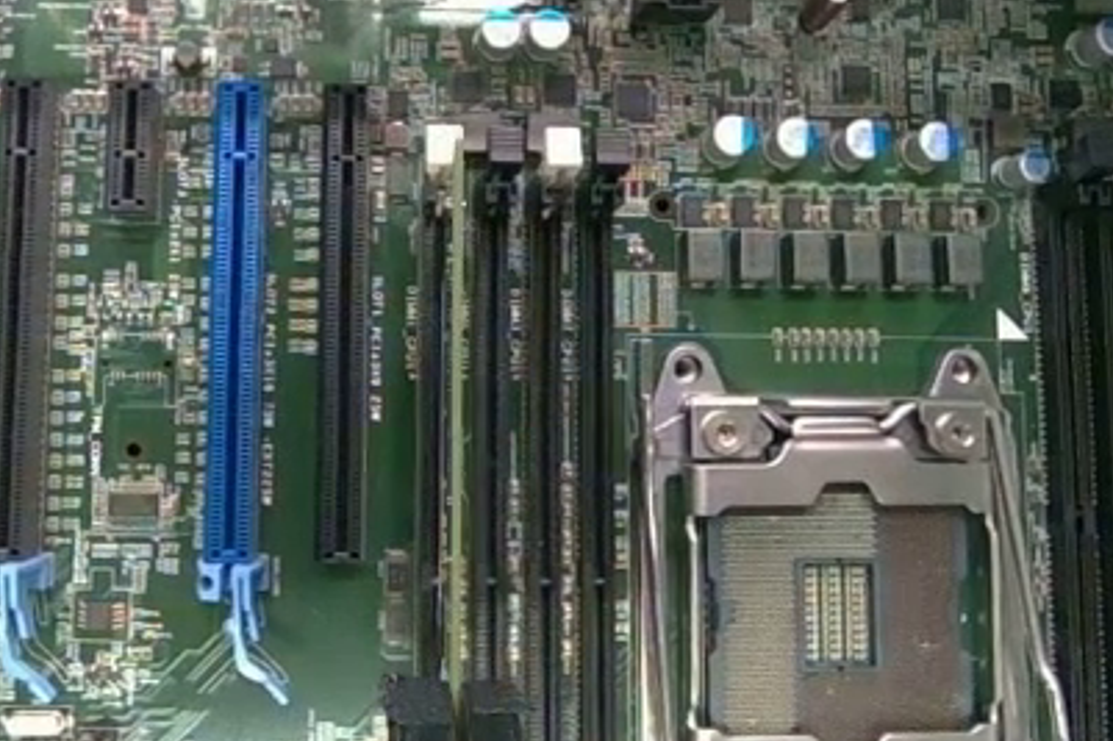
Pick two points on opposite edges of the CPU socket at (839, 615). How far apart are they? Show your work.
Actual size ≈ 8.0 cm
Endpoints: (633, 611), (1039, 620)
Size in the image = sqrt((1039 - 633)^2 + (620 - 611)^2) = 406 px
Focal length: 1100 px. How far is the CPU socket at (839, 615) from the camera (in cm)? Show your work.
Depth = focal length * actual size / size in the image = 1100 * 8.0 / 406 = 21.7 cm
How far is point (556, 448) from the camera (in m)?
0.211
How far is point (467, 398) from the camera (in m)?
0.212
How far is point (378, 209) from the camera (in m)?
0.216
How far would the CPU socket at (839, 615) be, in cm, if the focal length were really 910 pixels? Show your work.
Depth = focal length * actual size / size in the image = 910 * 8.0 / 406 = 17.9 cm
